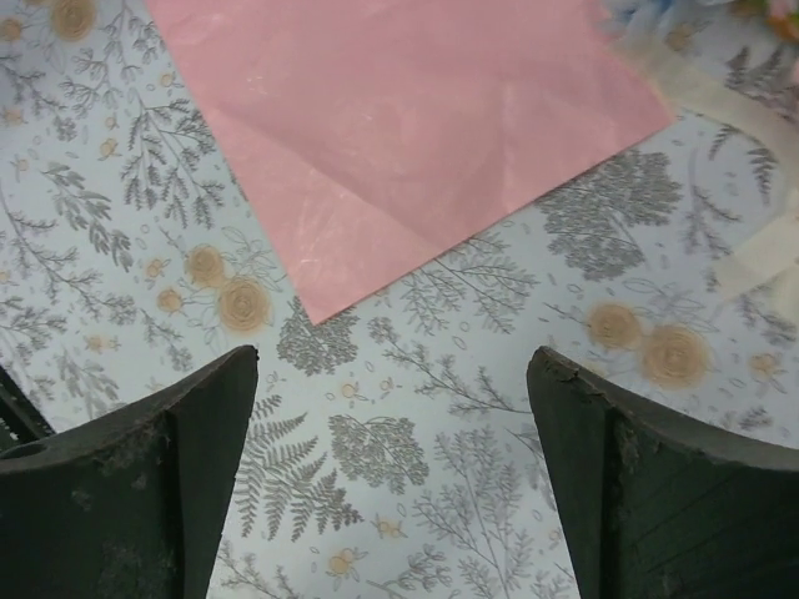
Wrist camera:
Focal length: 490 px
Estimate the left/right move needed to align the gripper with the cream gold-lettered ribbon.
Right 0.230 metres.

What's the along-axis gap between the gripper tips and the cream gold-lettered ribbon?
0.124 metres.

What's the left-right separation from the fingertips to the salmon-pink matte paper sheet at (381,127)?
Left 0.006 metres.

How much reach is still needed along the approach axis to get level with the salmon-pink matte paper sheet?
0.220 metres.

